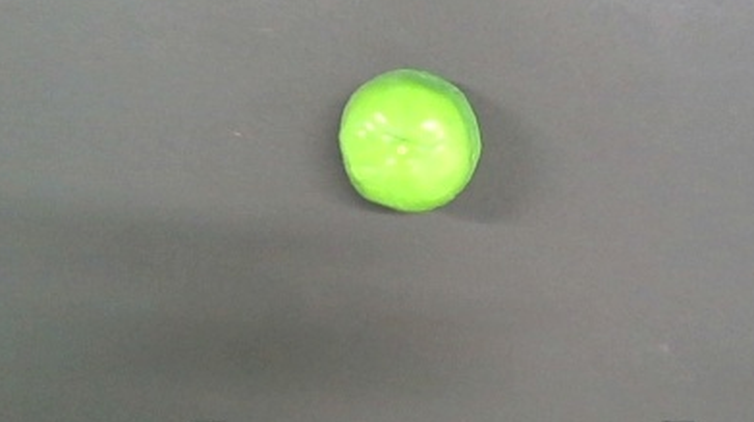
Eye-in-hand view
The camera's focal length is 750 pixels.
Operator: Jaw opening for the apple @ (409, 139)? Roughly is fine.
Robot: 7 cm
